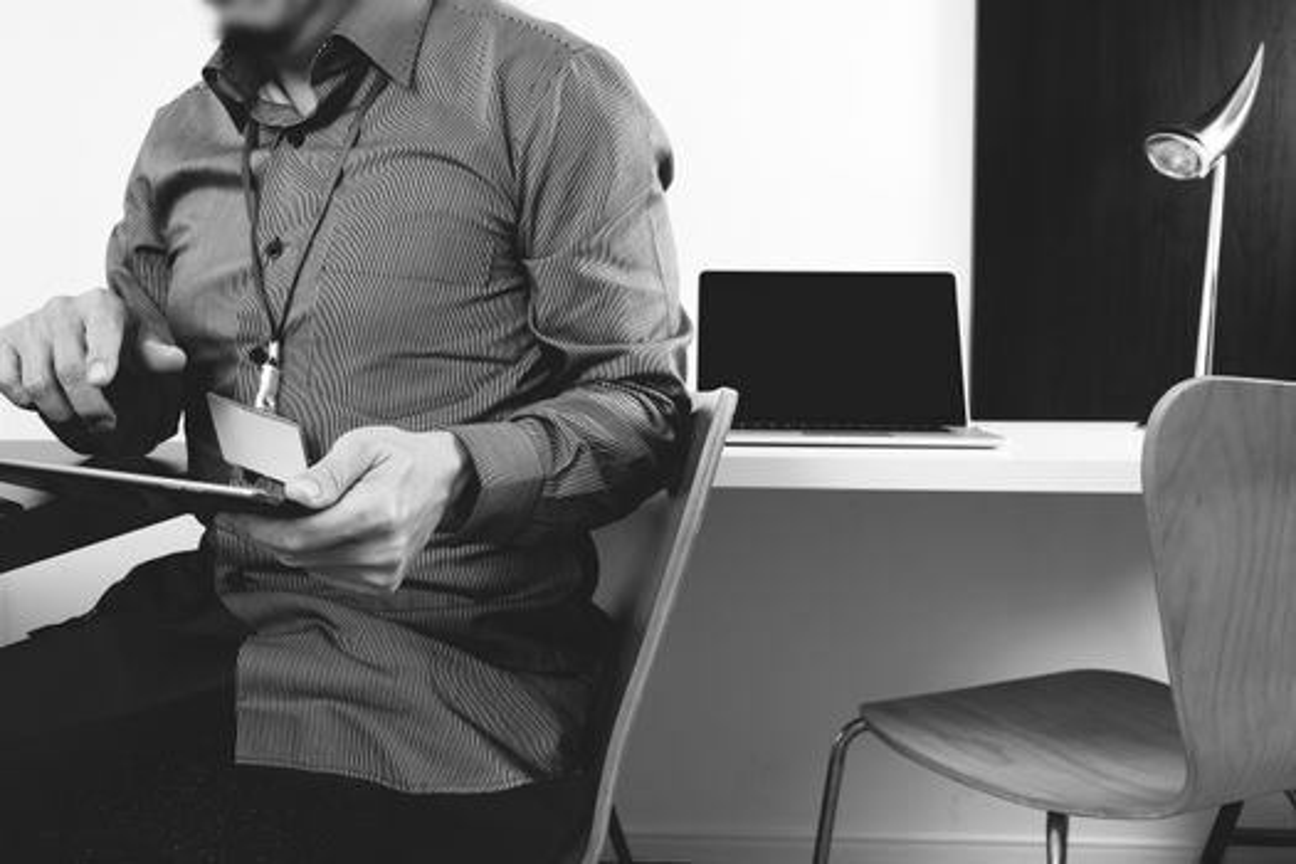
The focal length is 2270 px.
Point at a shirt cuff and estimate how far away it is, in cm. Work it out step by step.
Location: (499, 480)
Endpoints: (497, 541), (499, 423)
Apparent size = √((499 - 497)² + (541 - 423)²) = 118 px
Real size ≈ 8.7 cm
Distance = focal length × real size / apparent size = 2270 × 8.7 / 118 = 167.4 cm
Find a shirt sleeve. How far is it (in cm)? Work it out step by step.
Location: (591, 317)
Endpoints: (566, 529), (610, 60)
Apparent size = √((610 - 566)² + (529 - 60)²) = 471 px
Real size ≈ 36.9 cm
Distance = focal length × real size / apparent size = 2270 × 36.9 / 471 = 177.8 cm
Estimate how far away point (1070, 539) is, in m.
2.950
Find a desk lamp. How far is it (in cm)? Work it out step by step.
Location: (1208, 164)
Endpoints: (1196, 373), (1262, 45)
Apparent size = √((1262 - 1196)² + (373 - 45)²) = 335 px
Real size ≈ 38.6 cm
Distance = focal length × real size / apparent size = 2270 × 38.6 / 335 = 261.6 cm
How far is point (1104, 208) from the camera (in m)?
2.831
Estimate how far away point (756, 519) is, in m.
2.956
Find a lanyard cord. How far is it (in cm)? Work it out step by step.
Location: (317, 218)
Endpoints: (260, 361), (378, 72)
Apparent size = √((378 - 260)² + (361 - 72)²) = 312 px
Real size ≈ 25.7 cm
Distance = focal length × real size / apparent size = 2270 × 25.7 / 312 = 187.0 cm
